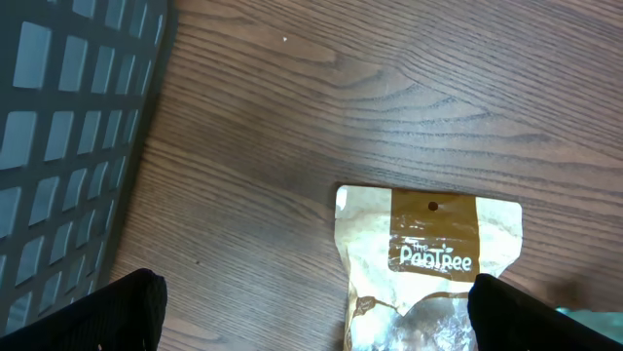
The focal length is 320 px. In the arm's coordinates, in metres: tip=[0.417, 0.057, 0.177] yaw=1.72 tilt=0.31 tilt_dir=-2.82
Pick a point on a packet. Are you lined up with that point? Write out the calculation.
Packet: at (421, 239)
Where the gripper would land: (323, 183)
Gap right in the picture ~ 0.077 m
Gap up in the picture ~ -0.036 m
Picture right, in the arm's axes = (cos(yaw), sin(yaw)) = (cos(1.72), sin(1.72)) = (-0.149, 0.989)
Picture up, in the arm's axes = (-sin(yaw), cos(yaw)) = (-0.989, -0.149)
Move = gap right * picture right + gap up * picture up = 0.077 * (-0.149, 0.989) + (-0.036) * (-0.989, -0.149) = (0.024, 0.082) m
Target = tip + move = (0.417, 0.057) + (0.024, 0.082) = (0.441, 0.139) m
Length of the move = sqrt(0.024**2 + 0.082**2) = 0.085 m
Lined up (within 0.02 m)? 0.085 >= 0.02, so no
